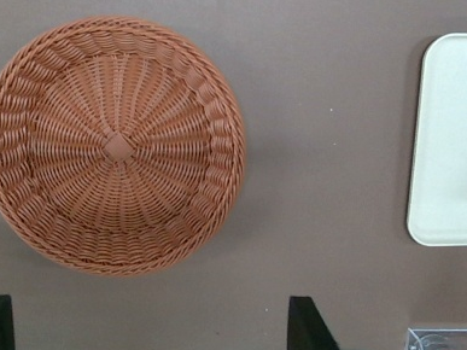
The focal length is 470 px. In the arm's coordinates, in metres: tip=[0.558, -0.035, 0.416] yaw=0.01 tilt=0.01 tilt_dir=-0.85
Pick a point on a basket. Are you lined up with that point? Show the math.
Basket: pixel (111, 135)
Spot straight below the gripper: (174, 138)
Offset right in the picture ≈ -0.075 m
Offset up in the picture ≈ 0.005 m
Picture right, in the arm's axes = (cos(yaw), sin(yaw)) = (cos(0.01), sin(0.01)) = (1.000, 0.010)
Picture up, in the arm's axes = (-sin(yaw), cos(yaw)) = (-0.010, 1.000)
Move = offset right * picture right + offset up * picture up = -0.075 * (1.000, 0.010) + 0.005 * (-0.010, 1.000) = (-0.075, 0.004) m
New position = tip + move = (0.558, -0.035) + (-0.075, 0.004) = (0.483, -0.031) m
Length of the move = sqrt((-0.075)^2 + 0.004^2) = 0.075 m
Lined up (within 0.02 m)? 0.075 >= 0.02, so no
